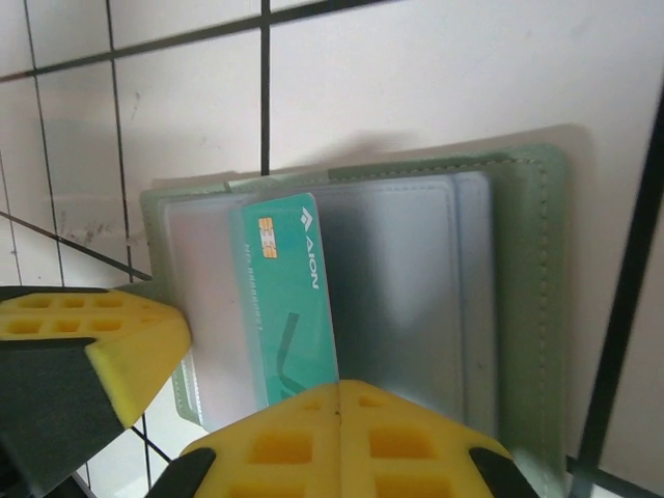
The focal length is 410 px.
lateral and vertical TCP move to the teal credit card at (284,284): Left 0.6 inches, up 0.6 inches
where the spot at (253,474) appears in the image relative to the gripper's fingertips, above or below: Below
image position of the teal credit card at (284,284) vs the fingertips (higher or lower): Higher
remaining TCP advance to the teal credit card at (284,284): 1.1 inches
